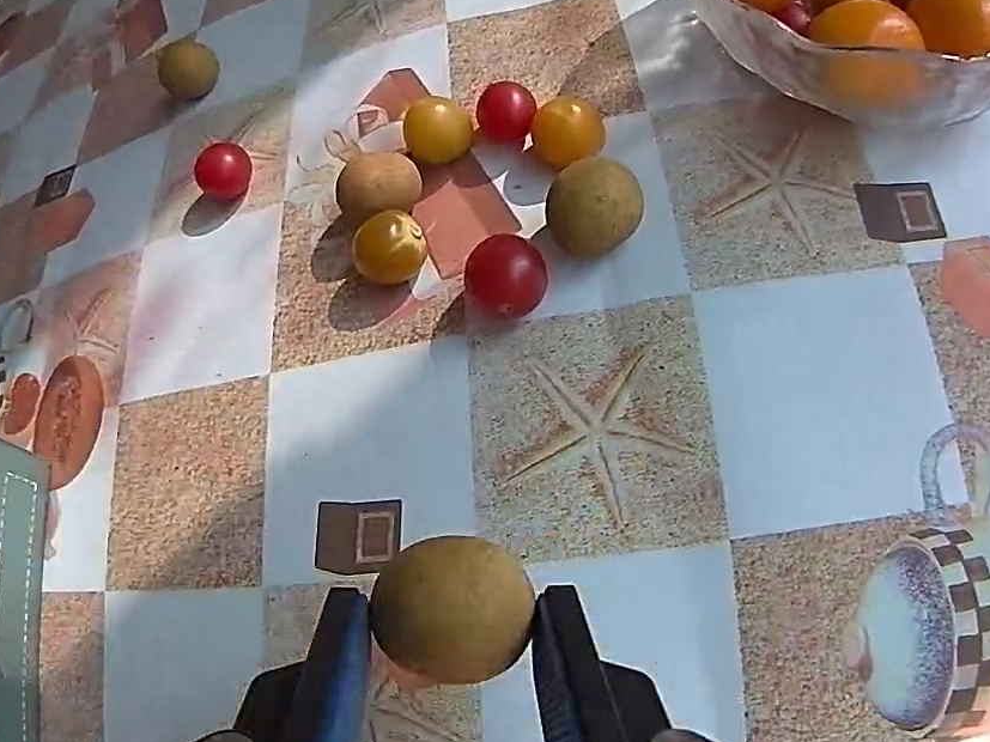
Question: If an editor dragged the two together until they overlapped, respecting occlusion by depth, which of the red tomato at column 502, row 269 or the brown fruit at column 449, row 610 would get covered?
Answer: The red tomato

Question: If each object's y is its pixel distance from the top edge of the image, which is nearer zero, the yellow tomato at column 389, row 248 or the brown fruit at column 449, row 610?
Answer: The yellow tomato

